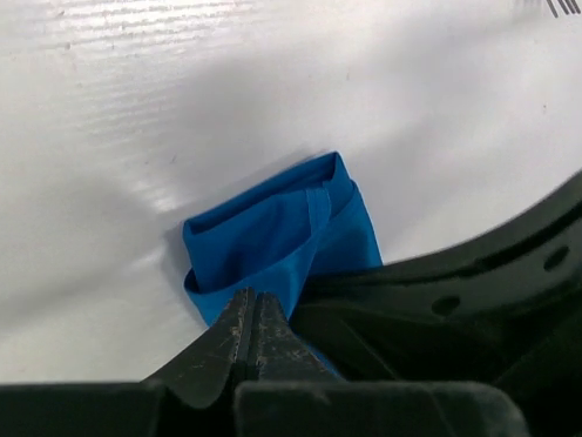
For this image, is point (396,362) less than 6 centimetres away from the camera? No.
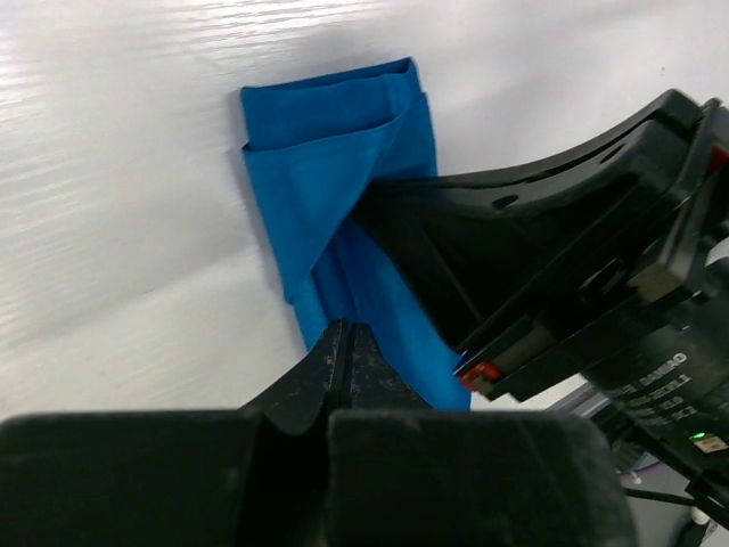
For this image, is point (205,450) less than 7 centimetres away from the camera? Yes.
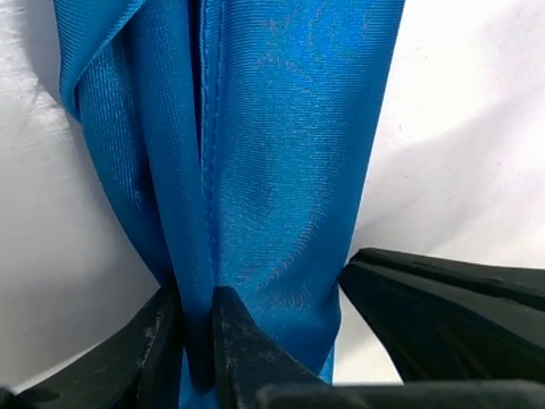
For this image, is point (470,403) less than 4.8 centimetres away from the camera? Yes.
